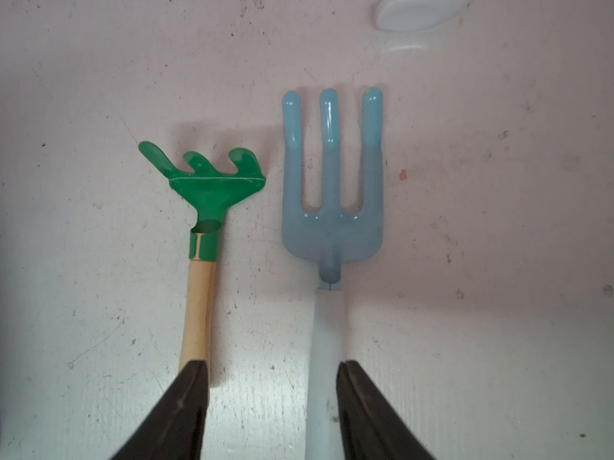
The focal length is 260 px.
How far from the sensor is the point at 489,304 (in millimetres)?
171

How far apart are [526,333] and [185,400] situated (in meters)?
0.19

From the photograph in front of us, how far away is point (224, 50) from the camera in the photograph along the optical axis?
7.46 inches

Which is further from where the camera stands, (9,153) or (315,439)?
(9,153)

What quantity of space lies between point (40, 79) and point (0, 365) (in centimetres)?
22.0

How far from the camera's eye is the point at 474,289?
0.17 m

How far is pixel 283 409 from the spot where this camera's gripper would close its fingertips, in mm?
95

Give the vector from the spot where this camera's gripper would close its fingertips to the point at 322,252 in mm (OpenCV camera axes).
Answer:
(18, -38, 70)

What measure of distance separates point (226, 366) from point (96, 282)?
0.377 feet

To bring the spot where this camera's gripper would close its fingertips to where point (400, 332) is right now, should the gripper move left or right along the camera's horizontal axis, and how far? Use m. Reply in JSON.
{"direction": "right", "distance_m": 0.068}

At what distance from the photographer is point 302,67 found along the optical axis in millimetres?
186

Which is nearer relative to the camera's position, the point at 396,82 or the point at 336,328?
the point at 336,328

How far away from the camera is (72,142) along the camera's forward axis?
0.19 meters

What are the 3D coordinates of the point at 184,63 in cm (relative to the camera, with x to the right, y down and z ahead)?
(-9.5, -12.0, 19.0)

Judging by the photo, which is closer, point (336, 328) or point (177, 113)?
point (336, 328)

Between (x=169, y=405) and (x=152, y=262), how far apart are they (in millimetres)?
137

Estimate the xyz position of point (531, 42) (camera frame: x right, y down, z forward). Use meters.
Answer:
(0.142, -0.113, 0.183)

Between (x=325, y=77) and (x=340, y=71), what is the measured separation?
1.1 centimetres

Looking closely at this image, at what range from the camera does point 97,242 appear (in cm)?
18.0

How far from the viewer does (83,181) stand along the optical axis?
0.18 meters

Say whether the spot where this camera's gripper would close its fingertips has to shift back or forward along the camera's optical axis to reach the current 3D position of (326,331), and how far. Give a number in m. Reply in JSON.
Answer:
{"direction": "forward", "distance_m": 0.057}

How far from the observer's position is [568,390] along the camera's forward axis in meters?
0.17

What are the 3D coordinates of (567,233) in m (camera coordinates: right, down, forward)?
(0.154, 0.002, 0.173)

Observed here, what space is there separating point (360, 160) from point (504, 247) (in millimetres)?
101

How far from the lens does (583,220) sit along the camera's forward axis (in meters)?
0.17
